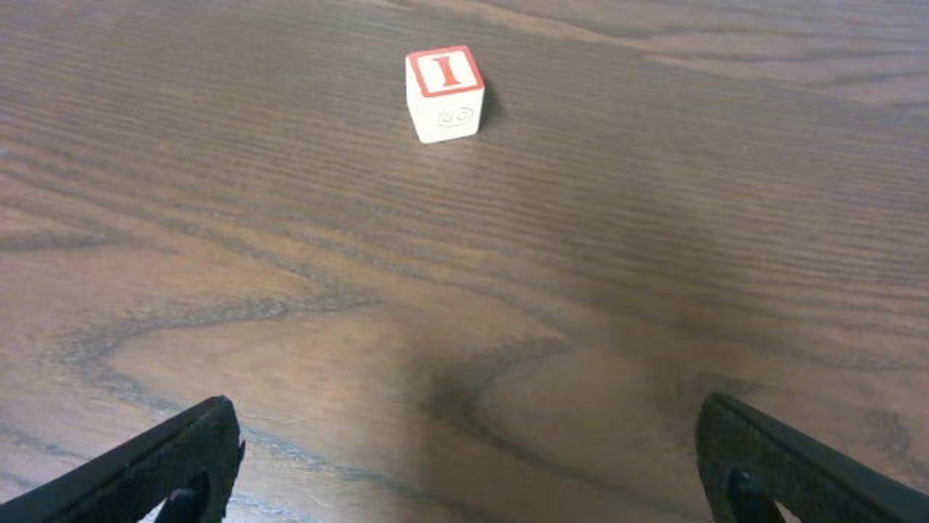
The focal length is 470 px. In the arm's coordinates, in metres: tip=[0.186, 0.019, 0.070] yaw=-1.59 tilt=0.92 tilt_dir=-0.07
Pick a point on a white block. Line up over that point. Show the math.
White block: pixel (443, 77)
Going straight down, the gripper lands at: (444, 466)
Offset right in the image ≈ -0.006 m
Offset up in the image ≈ 0.157 m
Image right, in the arm's axes = (cos(yaw), sin(yaw)) = (cos(-1.59), sin(-1.59)) = (-0.019, -1.000)
Image up, in the arm's axes = (-sin(yaw), cos(yaw)) = (1.000, -0.019)
Move = offset right · image right + offset up · image up = -0.006 · (-0.019, -1.000) + 0.157 · (1.000, -0.019) = (0.157, 0.003) m
New position = tip + move = (0.186, 0.019) + (0.157, 0.003) = (0.343, 0.022) m
Length of the move = √(0.157² + 0.003²) = 0.157 m
Lined up before moving (within 0.02 m)? 0.157 ≥ 0.02, so no
